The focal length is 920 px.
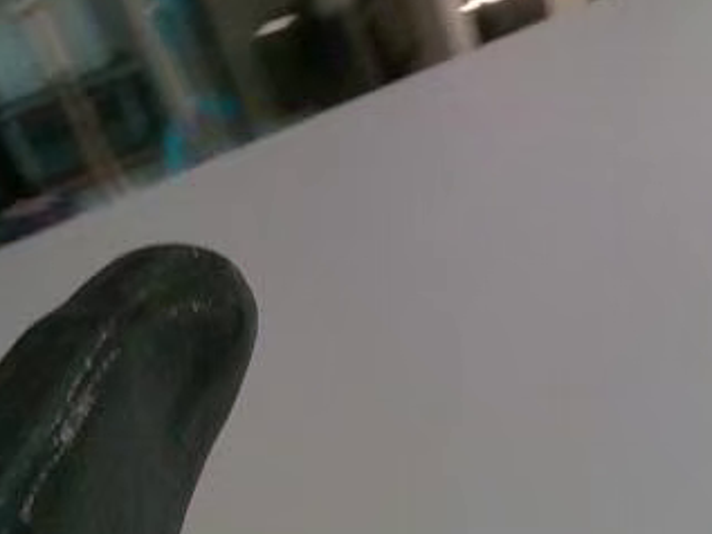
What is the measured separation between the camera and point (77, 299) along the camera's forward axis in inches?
3.47

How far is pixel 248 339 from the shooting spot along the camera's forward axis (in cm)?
10.9

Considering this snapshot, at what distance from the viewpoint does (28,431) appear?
6.9 cm

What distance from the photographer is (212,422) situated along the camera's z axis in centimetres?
10.2

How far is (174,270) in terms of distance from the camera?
9.3 centimetres

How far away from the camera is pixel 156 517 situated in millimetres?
86
